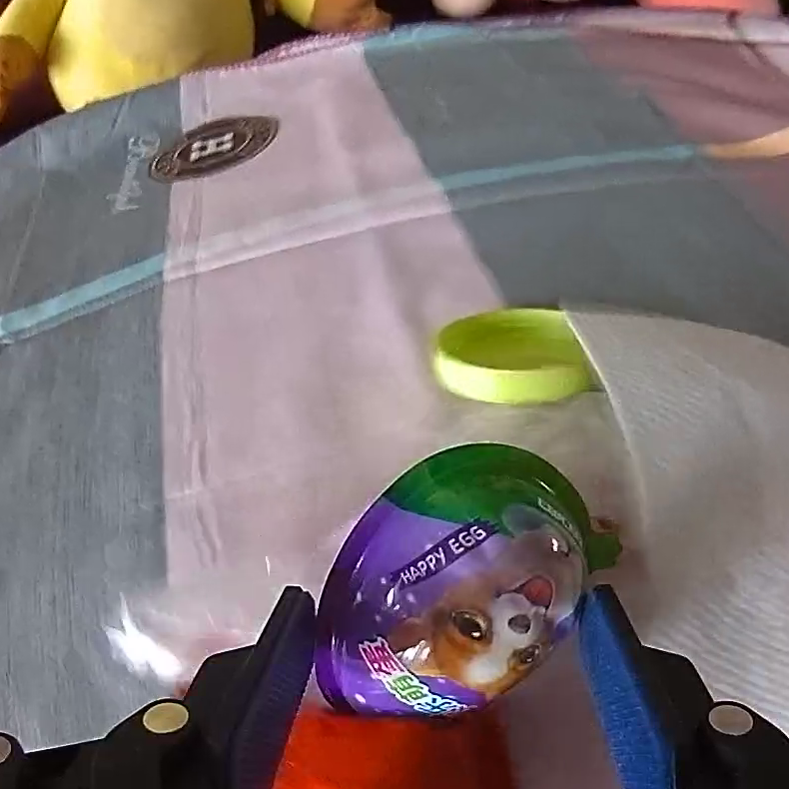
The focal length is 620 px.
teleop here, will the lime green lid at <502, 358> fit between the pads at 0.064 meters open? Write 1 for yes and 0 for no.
1
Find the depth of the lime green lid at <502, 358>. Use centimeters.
19 centimeters from the camera.
